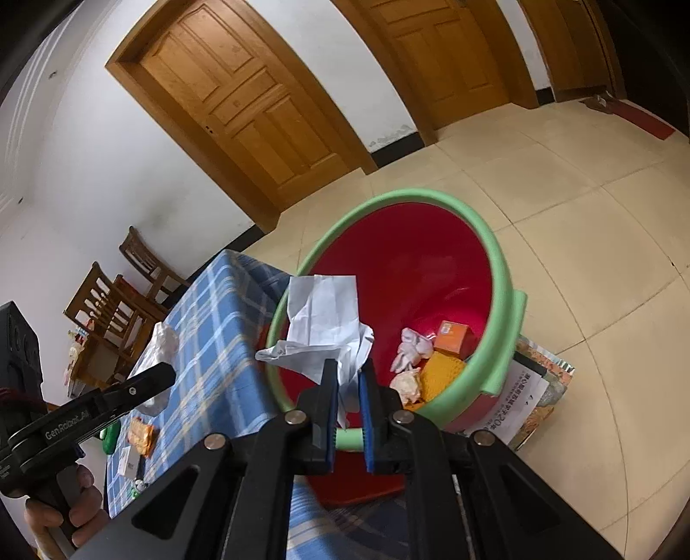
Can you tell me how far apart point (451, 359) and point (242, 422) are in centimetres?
29.3

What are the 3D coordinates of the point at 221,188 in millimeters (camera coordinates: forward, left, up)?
(1638, 889, 793)

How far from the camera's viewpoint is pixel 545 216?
72.1 cm

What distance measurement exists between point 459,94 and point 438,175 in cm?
85.4

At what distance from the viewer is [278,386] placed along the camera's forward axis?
0.734 ft

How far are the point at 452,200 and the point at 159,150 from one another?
6.758ft

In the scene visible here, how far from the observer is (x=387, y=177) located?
146.6 centimetres

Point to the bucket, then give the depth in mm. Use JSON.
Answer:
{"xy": [500, 276], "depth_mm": 156}

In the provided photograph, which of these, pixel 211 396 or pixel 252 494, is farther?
pixel 211 396

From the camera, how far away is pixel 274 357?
0.399 feet

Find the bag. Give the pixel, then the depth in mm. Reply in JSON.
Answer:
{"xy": [162, 345], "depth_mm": 165}

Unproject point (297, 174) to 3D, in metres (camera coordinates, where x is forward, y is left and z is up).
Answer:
(1.825, 0.365, 0.941)

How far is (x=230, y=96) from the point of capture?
1.292 m

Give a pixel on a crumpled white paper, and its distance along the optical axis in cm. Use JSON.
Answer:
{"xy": [324, 328], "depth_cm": 13.3}

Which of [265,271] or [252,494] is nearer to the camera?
[252,494]

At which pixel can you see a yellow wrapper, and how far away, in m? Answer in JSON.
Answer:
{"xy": [440, 375], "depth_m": 0.357}

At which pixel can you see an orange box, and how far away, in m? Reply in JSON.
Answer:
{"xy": [451, 336], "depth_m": 0.359}

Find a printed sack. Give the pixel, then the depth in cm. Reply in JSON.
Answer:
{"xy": [531, 396], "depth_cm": 28.7}

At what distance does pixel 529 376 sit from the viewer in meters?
0.299

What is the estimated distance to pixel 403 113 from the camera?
4.300 ft

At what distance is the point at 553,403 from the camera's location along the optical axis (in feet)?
0.857

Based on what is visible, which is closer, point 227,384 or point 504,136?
point 227,384

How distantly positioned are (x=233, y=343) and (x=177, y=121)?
190.0 centimetres
